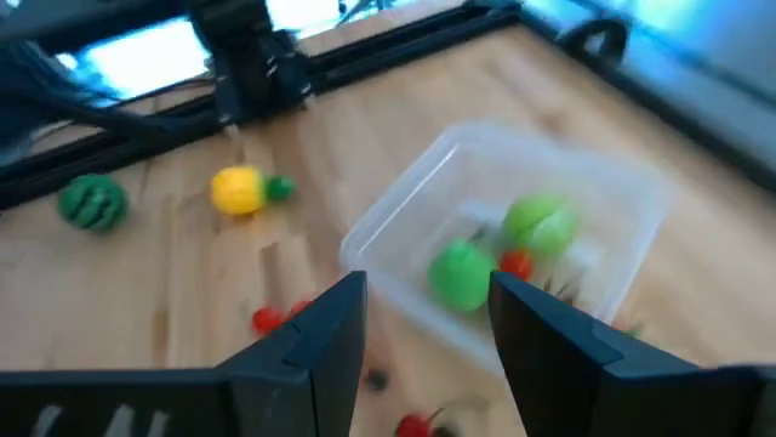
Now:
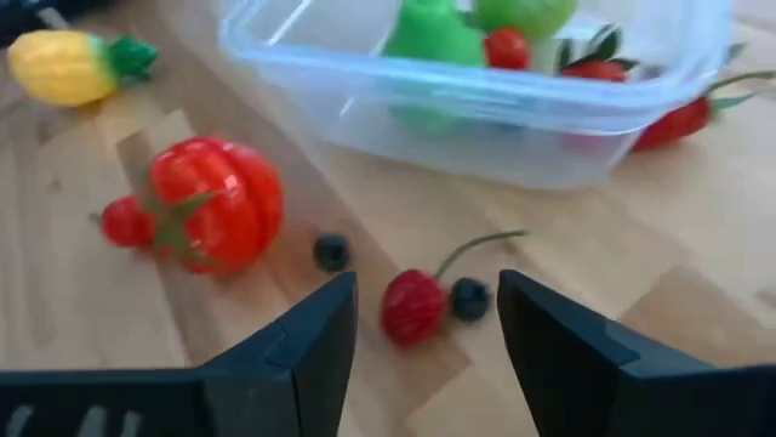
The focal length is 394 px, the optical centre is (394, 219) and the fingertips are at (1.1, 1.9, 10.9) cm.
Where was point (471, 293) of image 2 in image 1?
[447, 434]
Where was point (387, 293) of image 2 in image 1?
[398, 427]
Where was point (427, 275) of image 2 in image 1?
[422, 420]
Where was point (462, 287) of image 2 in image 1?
[441, 432]
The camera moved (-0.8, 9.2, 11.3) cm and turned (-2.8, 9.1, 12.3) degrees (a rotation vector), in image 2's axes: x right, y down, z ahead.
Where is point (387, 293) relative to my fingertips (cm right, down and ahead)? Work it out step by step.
Match in image 1: (398, 427)
Lens distortion: small
Without the rotation = (398, 427) rotated by (2.8, -9.1, -12.3) degrees = (378, 405)
Shift in y = 405 − 293 = 112 px
Pixels from centre = 405 − 219 = 186 px
Depth = (focal length × move down − pixels from centre × move ahead) ÷ shift = (394 × 9.2 − 186 × 11.3) ÷ 112 = (3624.8 − 2101.8) ÷ 112 = 1523 ÷ 112 = 13.6 cm
Right of the camera = (x − centre x) × depth ÷ focal length = (387 − 394) × 13.6 ÷ 394 = -0.2 cm
Down from the camera = (y − centre y) × depth ÷ focal length = (293 − 219) × 13.6 ÷ 394 = 2.6 cm
Offset = (right, down, depth) − fingertips = (-0.2, 2.6, 13.6) − (1.1, 1.9, 10.9) = (-1.3, 0.7, 2.7) cm
Between the fingers? no
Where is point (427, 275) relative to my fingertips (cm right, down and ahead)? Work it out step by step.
Match in image 1: (422, 420)
Lens distortion: small
Without the rotation = (422, 420) rotated by (2.8, -9.1, -12.3) degrees = (399, 392)
Shift in y = 392 − 275 = 117 px
Pixels from centre = 392 − 219 = 173 px
Depth = (focal length × move down − pixels from centre × move ahead) ÷ shift = (394 × 9.2 − 173 × 11.3) ÷ 117 = (3624.8 − 1954.9) ÷ 117 = 1669.9 ÷ 117 = 14.3 cm
Right of the camera = (x − centre x) × depth ÷ focal length = (427 − 394) × 14.3 ÷ 394 = 1.2 cm
Down from the camera = (y − centre y) × depth ÷ focal length = (275 − 219) × 14.3 ÷ 394 = 2.0 cm
Offset = (right, down, depth) − fingertips = (1.2, 2.0, 14.3) − (1.1, 1.9, 10.9) = (0.1, 0.1, 3.4) cm
Between the fingers? no
